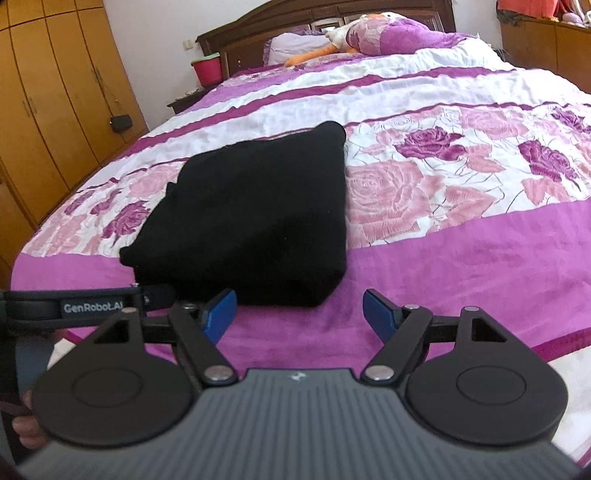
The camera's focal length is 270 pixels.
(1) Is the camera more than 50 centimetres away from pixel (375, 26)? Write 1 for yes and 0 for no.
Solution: 1
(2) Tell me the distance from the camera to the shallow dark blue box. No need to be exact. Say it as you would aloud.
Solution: Not visible
